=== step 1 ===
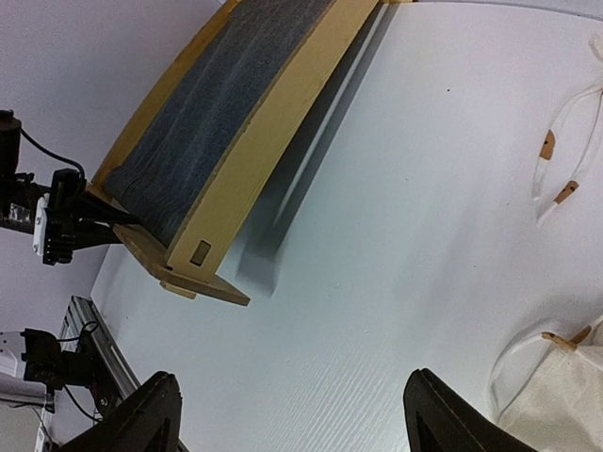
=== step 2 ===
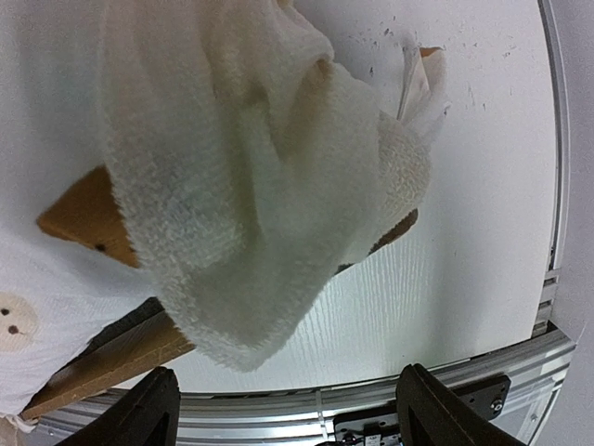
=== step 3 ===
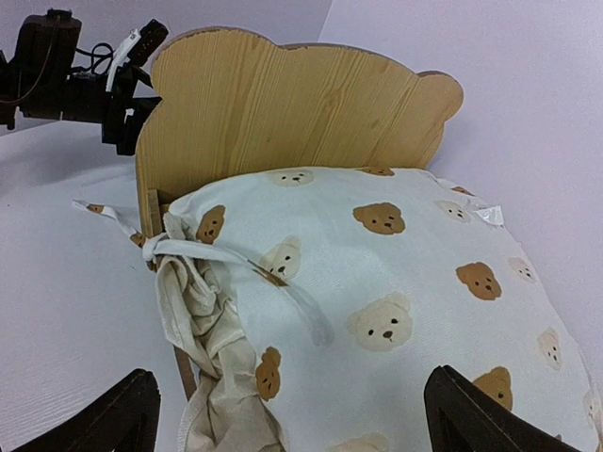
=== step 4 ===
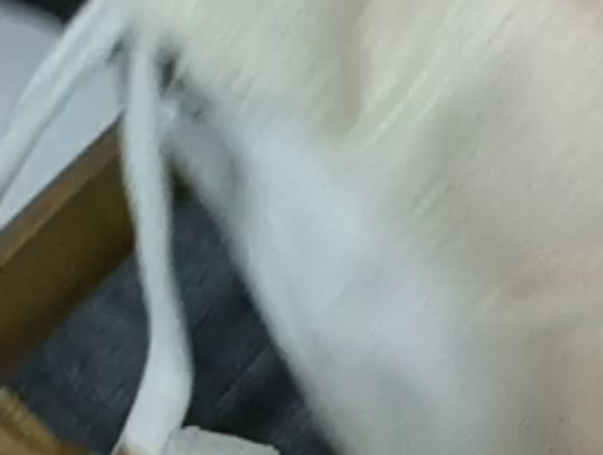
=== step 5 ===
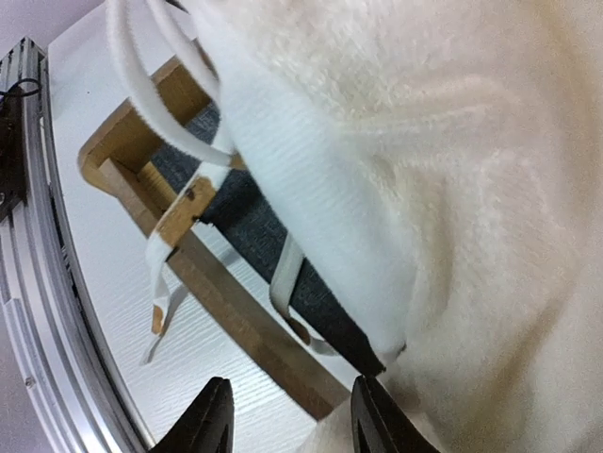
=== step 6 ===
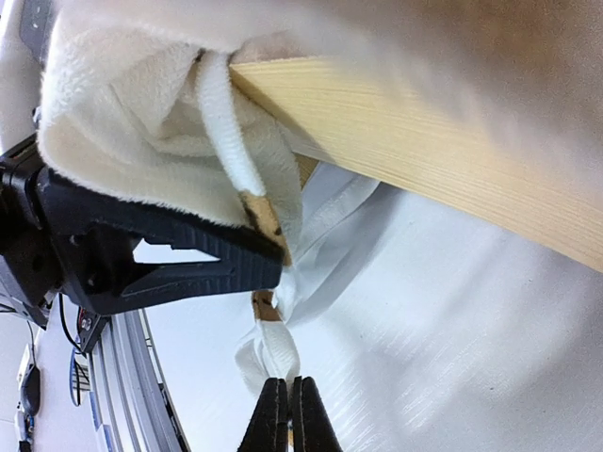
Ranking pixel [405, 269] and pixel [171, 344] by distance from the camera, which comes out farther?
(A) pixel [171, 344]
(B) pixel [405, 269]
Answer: A
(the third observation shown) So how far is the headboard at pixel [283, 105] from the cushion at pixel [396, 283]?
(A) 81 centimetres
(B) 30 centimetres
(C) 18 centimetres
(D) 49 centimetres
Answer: C
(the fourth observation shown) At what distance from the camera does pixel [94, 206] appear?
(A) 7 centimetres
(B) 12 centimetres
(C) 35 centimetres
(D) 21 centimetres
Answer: D
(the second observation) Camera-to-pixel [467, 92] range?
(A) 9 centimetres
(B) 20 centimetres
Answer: B
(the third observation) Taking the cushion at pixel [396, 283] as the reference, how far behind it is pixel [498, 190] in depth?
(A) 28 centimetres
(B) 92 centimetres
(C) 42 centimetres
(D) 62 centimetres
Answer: A
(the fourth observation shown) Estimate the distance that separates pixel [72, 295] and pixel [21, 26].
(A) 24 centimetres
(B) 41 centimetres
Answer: A
